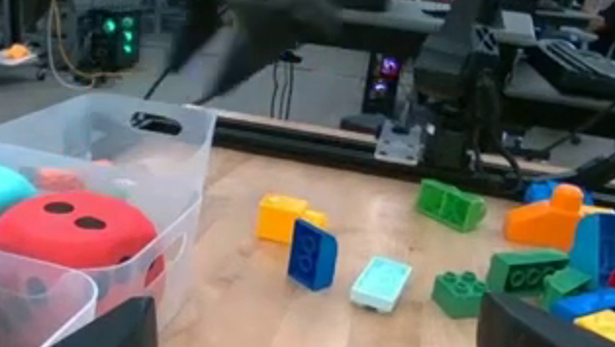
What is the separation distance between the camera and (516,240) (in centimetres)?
64.0

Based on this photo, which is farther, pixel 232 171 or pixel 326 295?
pixel 232 171

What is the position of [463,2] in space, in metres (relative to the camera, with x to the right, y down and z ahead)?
(0.167, -0.184, 0.712)

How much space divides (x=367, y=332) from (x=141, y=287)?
0.169 meters

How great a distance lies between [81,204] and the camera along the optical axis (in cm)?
35.6

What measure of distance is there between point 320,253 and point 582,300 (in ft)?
0.621

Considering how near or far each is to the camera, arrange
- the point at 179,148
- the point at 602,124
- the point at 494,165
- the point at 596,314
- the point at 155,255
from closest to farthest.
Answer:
the point at 155,255, the point at 596,314, the point at 179,148, the point at 494,165, the point at 602,124

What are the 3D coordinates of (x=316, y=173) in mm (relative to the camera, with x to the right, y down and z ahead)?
(9, 1, 756)

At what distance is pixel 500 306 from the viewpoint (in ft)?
0.329

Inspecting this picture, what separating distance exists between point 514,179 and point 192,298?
18.01 inches

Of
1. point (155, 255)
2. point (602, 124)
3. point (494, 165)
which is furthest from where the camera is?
point (602, 124)

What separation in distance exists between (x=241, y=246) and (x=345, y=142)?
33.6 centimetres

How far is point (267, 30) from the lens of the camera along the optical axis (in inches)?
18.78

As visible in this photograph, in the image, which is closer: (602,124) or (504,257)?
(504,257)

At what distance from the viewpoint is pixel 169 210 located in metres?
0.436

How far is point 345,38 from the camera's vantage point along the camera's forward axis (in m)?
1.196

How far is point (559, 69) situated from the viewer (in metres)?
1.035

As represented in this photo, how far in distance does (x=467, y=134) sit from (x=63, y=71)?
12.339 ft

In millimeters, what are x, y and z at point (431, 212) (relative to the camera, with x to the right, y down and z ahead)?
(127, 41, 671)

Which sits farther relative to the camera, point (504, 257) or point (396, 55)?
point (396, 55)

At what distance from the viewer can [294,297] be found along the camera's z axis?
471 mm

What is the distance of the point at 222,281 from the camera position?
0.479 meters

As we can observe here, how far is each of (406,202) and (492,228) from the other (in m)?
0.095
